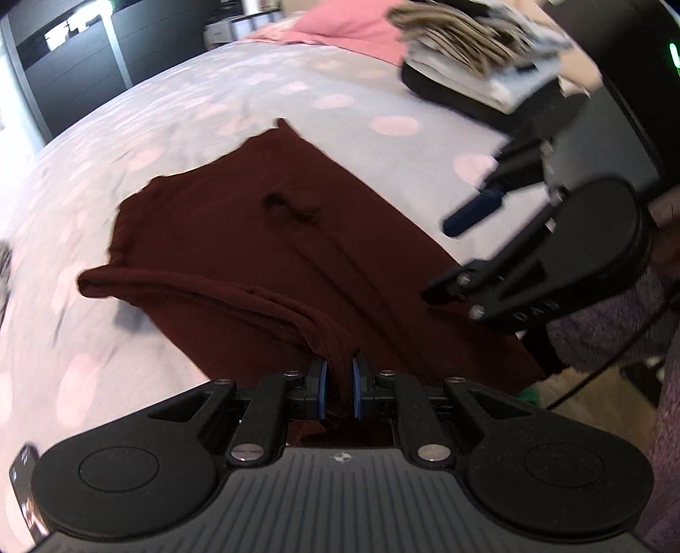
Operator: Estimate depth: the spot at (342, 300). Tell me briefly.
Robot: 23.7 cm or so.
Operator: Compare the depth of the spot at (458, 354) and the spot at (421, 154). Which is farther? Tell me briefly.
Robot: That would be the spot at (421, 154).
Operator: i need the depth for the spot at (514, 105)
Tell me briefly.
Robot: Estimated at 33.2 cm.
Operator: How far off is the spot at (138, 169) from whoever took this picture? Tell me briefly.
Robot: That's 42.4 cm.
Operator: how far away is the spot at (227, 346) from the camera in this shot
Tell me briefly.
Robot: Its depth is about 21.3 cm.
Operator: Are the camera and the spot at (416, 419) separated by more than 10 cm? Answer yes or no.
Robot: No
